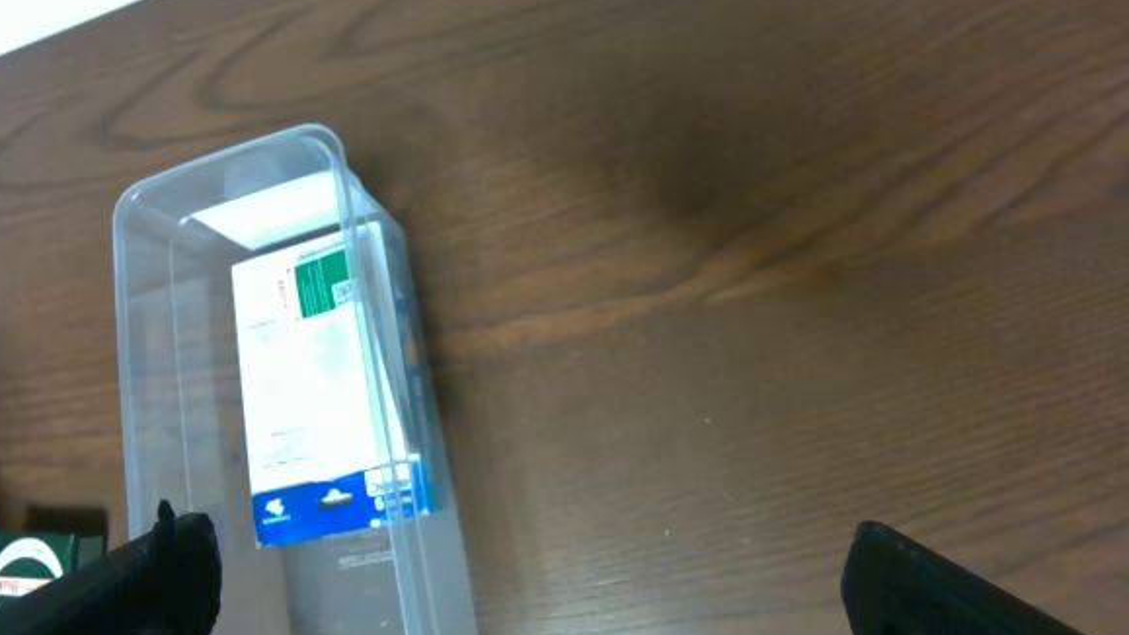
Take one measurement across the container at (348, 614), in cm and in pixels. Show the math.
Actual span ≈ 15.2 cm
Opposite edges: (126, 457), (434, 399)
Span in the image = √((434 - 126)² + (457 - 399)²) = 313 px
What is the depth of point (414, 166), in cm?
40.7
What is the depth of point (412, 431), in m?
0.328
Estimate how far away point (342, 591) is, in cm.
36.4
